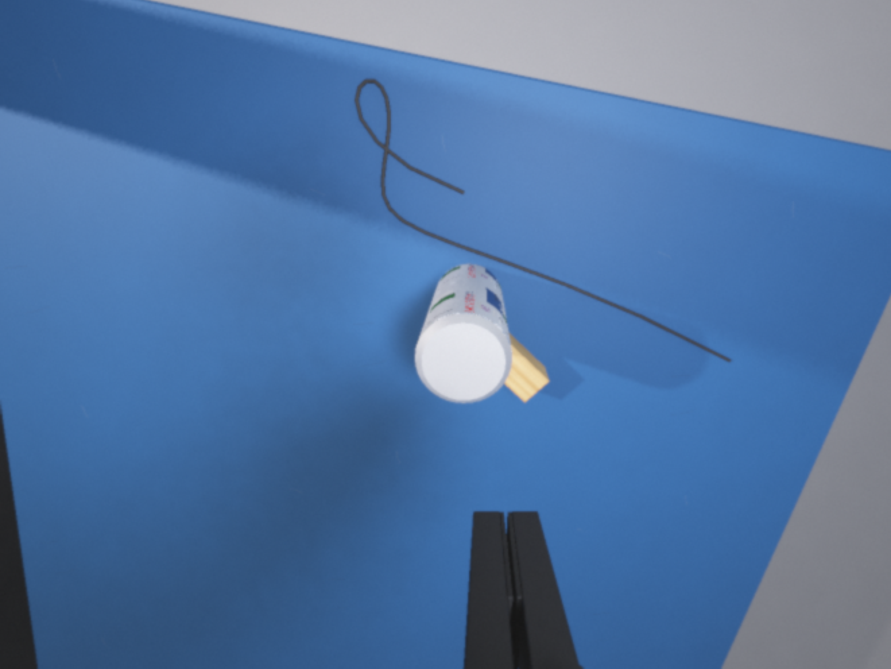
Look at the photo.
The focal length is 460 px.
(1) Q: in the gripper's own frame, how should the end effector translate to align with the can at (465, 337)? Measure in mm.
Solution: 11 millimetres left; 6 millimetres up
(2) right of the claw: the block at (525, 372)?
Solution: Yes
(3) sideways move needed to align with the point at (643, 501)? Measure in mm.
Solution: 154 millimetres right
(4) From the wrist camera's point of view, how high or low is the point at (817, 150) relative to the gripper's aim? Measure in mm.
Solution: 103 millimetres up
